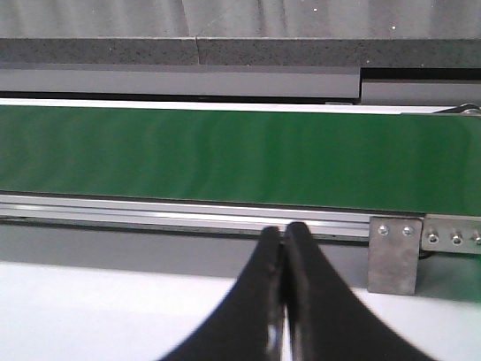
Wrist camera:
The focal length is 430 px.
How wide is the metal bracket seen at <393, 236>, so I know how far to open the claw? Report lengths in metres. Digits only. 0.033
